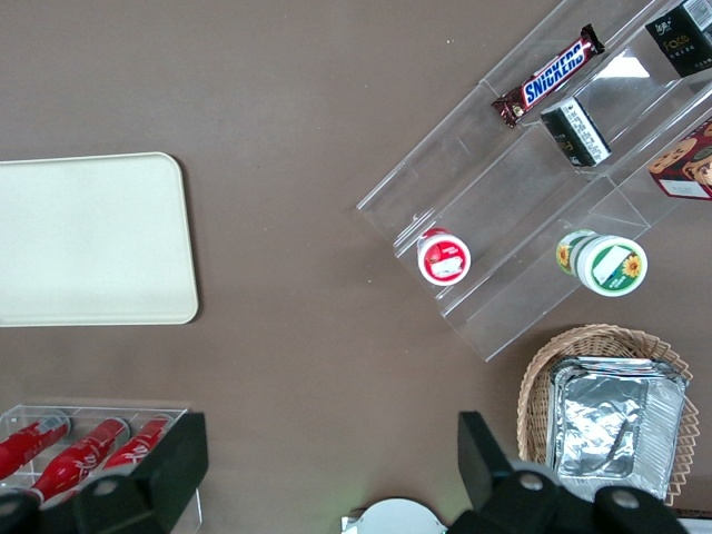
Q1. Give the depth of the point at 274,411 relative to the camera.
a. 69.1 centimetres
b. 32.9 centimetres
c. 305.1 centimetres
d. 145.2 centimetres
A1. a. 69.1 centimetres

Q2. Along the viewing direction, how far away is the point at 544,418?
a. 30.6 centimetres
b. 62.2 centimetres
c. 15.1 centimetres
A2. b. 62.2 centimetres

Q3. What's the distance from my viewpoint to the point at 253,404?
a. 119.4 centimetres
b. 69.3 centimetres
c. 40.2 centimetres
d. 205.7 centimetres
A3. b. 69.3 centimetres

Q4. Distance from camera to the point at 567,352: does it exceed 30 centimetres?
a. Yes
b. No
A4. a. Yes

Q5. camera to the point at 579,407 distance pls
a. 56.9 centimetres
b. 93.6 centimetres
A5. a. 56.9 centimetres

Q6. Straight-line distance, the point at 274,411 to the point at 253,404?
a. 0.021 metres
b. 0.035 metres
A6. b. 0.035 metres

